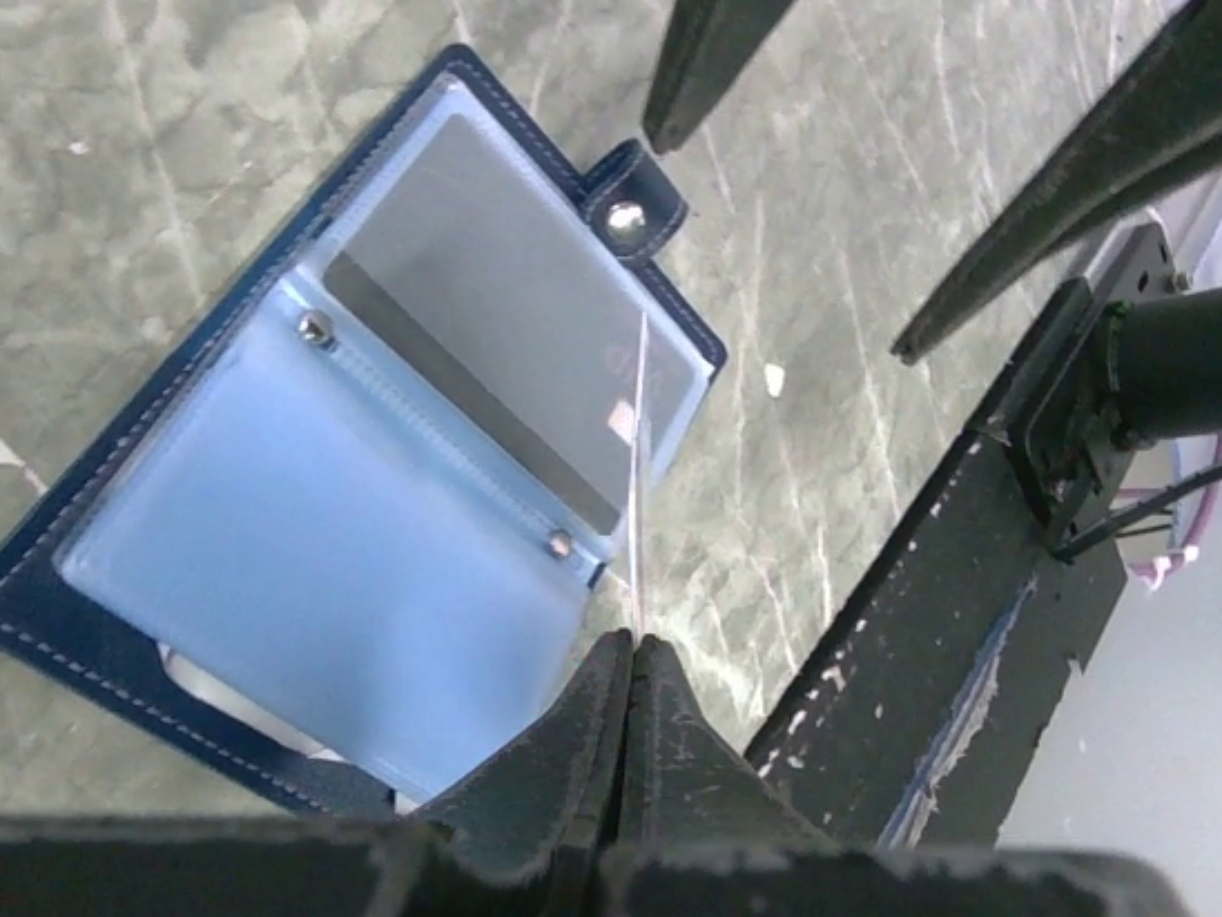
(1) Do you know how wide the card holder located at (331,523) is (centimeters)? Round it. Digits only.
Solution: 10
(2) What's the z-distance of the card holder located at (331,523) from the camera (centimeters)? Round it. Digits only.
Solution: 18
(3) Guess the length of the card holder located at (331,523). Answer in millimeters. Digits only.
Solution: 167
